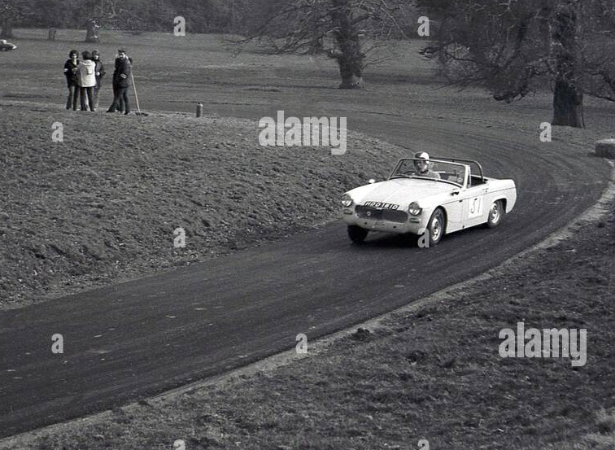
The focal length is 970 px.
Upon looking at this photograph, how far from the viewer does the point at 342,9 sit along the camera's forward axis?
2030 inches

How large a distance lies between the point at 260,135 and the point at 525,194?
7568 mm

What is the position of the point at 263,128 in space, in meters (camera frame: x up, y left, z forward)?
(2.83, 1.30, 28.16)

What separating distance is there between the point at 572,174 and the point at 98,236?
44.9 feet

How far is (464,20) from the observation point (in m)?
40.9

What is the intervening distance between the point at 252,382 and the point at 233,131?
16.9 m

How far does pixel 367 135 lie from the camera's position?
31350 mm

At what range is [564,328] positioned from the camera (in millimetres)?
11555

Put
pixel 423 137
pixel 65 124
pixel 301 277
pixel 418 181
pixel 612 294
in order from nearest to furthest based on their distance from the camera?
pixel 612 294 < pixel 301 277 < pixel 418 181 < pixel 65 124 < pixel 423 137

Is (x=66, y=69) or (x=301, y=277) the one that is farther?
(x=66, y=69)

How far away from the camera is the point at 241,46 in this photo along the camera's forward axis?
57009mm

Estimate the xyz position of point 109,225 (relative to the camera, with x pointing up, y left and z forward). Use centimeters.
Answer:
(-1, 354, 1732)

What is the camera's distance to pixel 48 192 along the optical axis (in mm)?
18329

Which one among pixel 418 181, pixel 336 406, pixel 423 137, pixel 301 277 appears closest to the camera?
pixel 336 406

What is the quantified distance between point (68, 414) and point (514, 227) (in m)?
11.8

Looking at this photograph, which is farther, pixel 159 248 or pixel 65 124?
pixel 65 124

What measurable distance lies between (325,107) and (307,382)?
31.4 meters

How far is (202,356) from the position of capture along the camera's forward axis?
11315 millimetres

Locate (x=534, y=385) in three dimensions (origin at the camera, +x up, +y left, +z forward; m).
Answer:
(-1.58, -2.24, 9.65)

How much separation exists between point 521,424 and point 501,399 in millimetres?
782

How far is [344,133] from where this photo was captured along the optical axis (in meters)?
30.0

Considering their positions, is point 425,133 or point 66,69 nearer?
point 66,69

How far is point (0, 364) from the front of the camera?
11.0 metres
